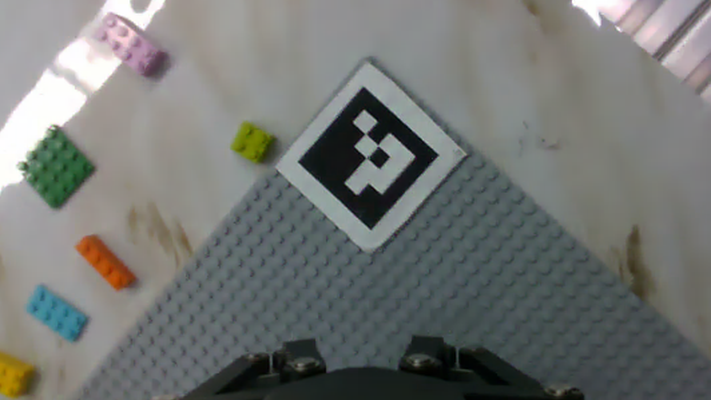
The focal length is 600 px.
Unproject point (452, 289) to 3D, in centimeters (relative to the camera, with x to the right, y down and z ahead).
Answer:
(4.9, 4.5, 30.5)

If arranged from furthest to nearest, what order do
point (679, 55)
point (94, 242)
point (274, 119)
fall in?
point (94, 242), point (274, 119), point (679, 55)

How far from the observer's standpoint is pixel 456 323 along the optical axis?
0.999 feet

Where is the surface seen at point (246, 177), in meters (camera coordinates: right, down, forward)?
(-0.060, -0.013, 0.334)

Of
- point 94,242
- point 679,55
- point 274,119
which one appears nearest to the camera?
point 679,55

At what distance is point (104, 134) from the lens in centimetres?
35.6

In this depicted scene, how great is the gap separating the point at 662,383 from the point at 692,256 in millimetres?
61

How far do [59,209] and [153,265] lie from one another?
0.07 metres

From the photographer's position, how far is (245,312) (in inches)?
13.14

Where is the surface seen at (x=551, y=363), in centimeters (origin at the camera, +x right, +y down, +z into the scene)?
(9.5, 7.9, 29.3)

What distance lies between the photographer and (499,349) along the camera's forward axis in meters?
0.30

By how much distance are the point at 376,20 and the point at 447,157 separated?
82 mm

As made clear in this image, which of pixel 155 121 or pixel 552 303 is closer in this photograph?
pixel 552 303

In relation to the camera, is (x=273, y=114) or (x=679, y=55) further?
(x=273, y=114)

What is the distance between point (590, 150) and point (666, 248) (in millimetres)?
57

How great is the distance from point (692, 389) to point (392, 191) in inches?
6.61

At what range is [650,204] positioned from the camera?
283mm

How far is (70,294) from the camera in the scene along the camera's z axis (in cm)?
36.0

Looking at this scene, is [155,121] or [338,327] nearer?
[338,327]

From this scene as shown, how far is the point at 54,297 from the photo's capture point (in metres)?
0.36

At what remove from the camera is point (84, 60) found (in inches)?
14.14

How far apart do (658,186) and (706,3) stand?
0.295 ft

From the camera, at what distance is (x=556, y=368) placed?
29.2 cm
